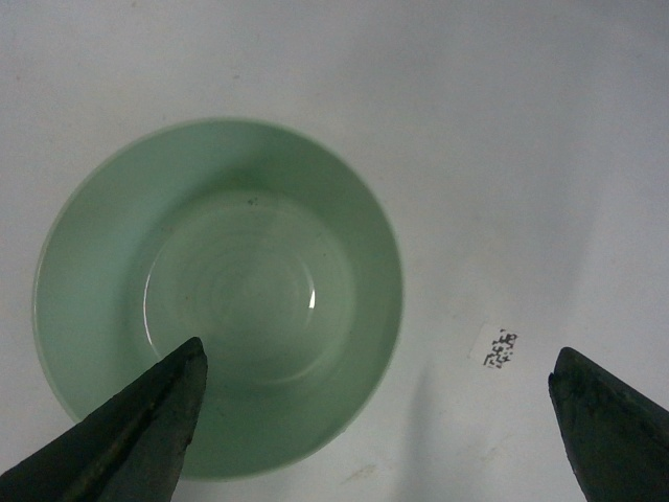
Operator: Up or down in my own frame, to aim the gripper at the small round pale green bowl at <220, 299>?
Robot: down
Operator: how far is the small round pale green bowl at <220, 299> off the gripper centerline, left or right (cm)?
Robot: 6.3 cm to the left
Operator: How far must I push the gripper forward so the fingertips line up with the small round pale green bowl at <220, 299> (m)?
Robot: 0.069 m
